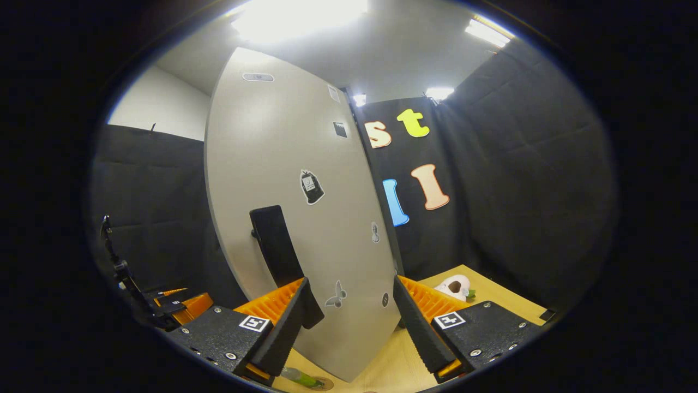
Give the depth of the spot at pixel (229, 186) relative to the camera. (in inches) 4.8 in from the camera.
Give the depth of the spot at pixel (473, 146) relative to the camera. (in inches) 30.2 in from the camera.
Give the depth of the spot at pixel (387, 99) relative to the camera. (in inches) 45.3 in from the camera.
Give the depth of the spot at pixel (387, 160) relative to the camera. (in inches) 39.2 in from the camera.
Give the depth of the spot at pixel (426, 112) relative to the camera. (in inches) 40.1 in from the camera.
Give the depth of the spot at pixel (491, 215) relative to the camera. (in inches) 28.2 in from the camera.
